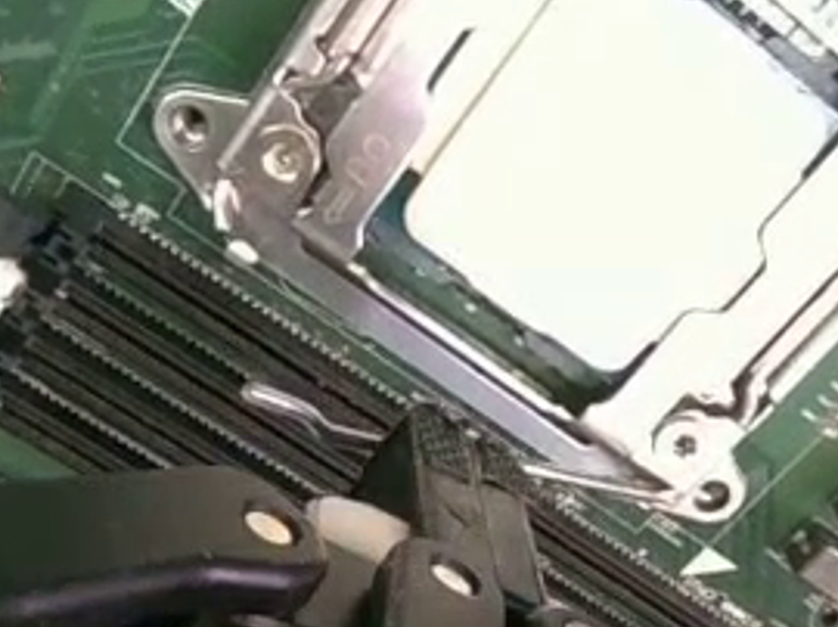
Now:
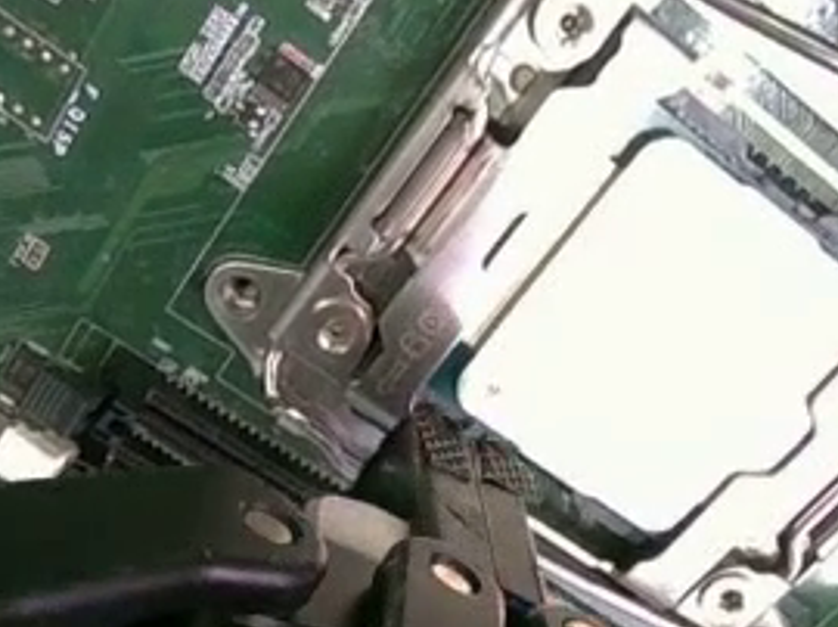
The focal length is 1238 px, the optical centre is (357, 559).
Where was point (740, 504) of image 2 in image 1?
[692, 343]
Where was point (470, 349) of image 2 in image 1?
[417, 174]
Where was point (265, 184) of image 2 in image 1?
[212, 9]
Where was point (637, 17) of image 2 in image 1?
out of view
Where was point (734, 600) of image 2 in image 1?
[687, 445]
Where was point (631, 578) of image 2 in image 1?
[585, 424]
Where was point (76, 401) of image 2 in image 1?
[21, 222]
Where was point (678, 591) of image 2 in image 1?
[632, 437]
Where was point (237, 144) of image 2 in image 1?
out of view
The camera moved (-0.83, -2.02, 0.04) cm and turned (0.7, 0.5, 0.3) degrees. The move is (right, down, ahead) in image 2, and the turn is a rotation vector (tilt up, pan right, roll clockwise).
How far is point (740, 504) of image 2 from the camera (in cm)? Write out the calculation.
Same point in image 1: (692, 343)
Lens distortion: small
Corrected for the turn = (692, 343) rotated by (-0.7, -0.5, -0.3) degrees = (679, 357)
Disparity in y = 357 - 504 = -147 px
Pixels from centre = 357 - 559 = -202 px
Depth = (focal length * move down - pixels from centre * move ahead) / disparity = (1238 * (-2.02) - (-202) * 0.04) / (-147) = (-2500.76 - (-8.08)) / (-147) = -2492.68 / (-147) = 17.0 cm
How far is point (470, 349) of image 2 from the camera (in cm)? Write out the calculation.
Same point in image 1: (417, 174)
Lens distortion: small
Corrected for the turn = (417, 174) rotated by (-0.7, -0.5, -0.3) degrees = (404, 190)
Disparity in y = 190 - 349 = -159 px
Pixels from centre = 190 - 559 = -369 px
Depth = (focal length * move down - pixels from centre * move ahead) / disparity = (1238 * (-2.02) - (-369) * 0.04) / (-159) = (-2500.76 - (-14.76)) / (-159) = -2486 / (-159) = 15.6 cm
